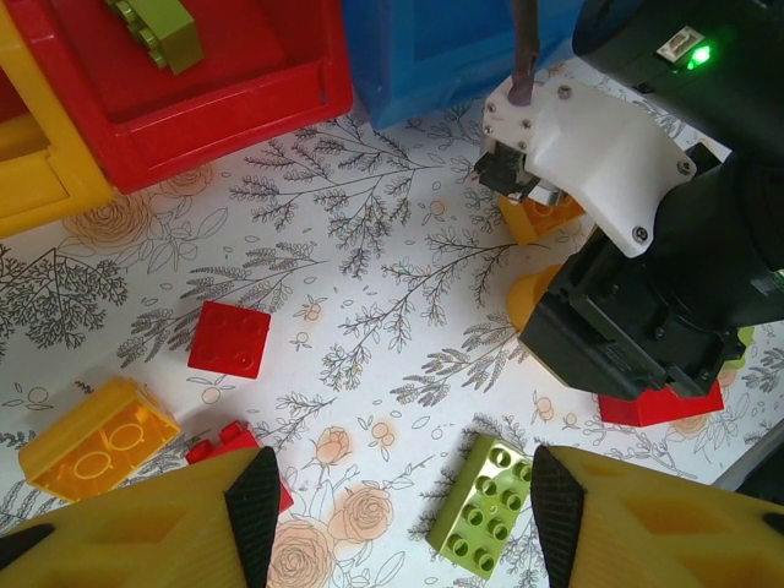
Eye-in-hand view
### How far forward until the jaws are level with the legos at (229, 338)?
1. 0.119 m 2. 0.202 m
1

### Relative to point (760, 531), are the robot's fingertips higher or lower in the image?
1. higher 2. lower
1

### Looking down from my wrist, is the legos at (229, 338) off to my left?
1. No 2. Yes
2

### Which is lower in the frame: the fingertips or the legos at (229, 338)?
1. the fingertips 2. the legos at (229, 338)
1

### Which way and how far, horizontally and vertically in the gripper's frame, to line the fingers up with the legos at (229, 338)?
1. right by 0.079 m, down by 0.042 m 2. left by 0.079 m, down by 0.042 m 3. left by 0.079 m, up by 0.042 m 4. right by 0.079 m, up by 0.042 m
2

